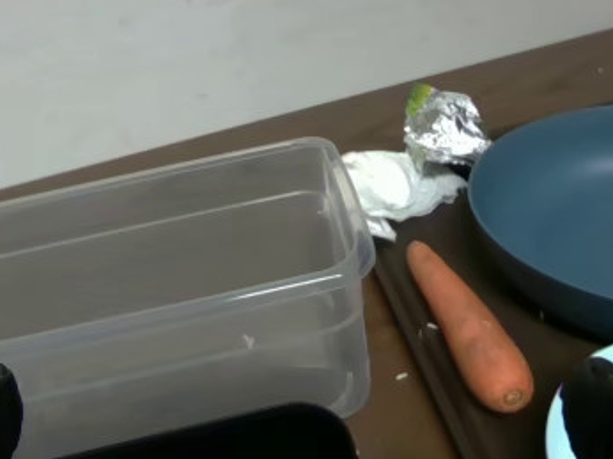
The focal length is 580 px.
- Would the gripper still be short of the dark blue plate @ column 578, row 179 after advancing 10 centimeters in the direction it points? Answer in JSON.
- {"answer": true}
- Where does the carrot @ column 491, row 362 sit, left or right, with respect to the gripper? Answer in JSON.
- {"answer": "right"}
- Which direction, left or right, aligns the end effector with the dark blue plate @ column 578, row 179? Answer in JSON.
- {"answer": "right"}
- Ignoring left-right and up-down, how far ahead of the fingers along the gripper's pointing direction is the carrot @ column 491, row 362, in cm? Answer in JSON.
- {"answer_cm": 12.7}
